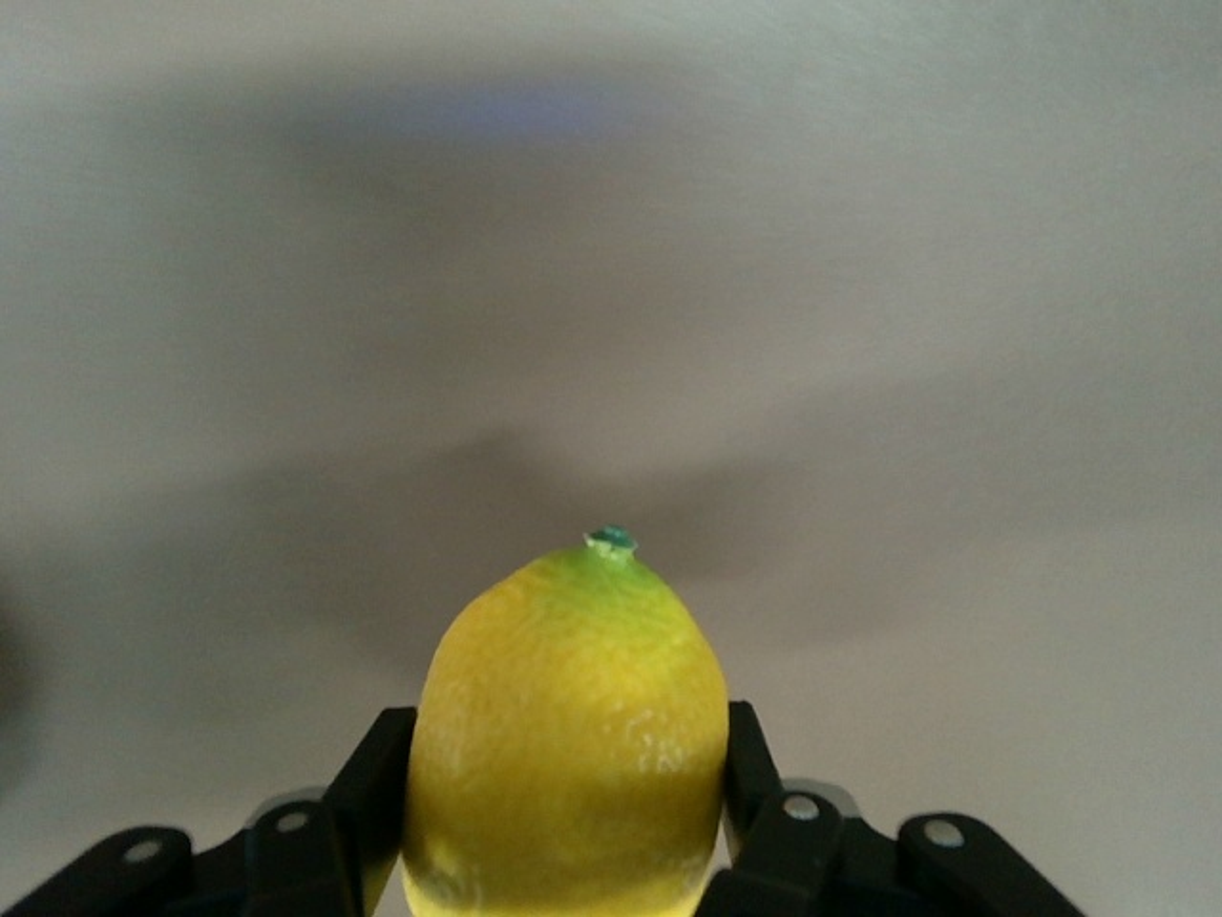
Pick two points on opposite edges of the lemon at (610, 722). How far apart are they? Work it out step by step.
True size ≈ 5.8 cm
Opposite edges: (417, 722), (726, 722)
Size in pixels = 726 - 417 = 309 px
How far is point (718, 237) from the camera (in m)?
0.180
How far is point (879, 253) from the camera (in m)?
0.182
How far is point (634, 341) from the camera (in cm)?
19.2
